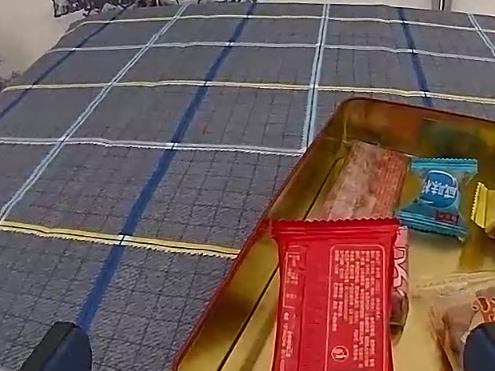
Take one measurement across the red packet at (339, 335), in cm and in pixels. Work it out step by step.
Actual size ~ 5.1 cm
Opposite edges: (275, 334), (391, 337)
Apparent size = sqrt((391 - 275)**2 + (337 - 334)**2) = 116 px
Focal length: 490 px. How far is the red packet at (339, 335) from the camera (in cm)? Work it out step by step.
Depth = focal length * actual size / apparent size = 490 * 5.1 / 116 = 21.5 cm
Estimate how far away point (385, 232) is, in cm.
23.6
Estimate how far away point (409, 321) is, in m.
0.24
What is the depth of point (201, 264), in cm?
28.0
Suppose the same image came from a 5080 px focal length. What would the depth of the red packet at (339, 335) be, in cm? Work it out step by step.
Depth = focal length * actual size / apparent size = 5080 * 5.1 / 116 = 223.3 cm
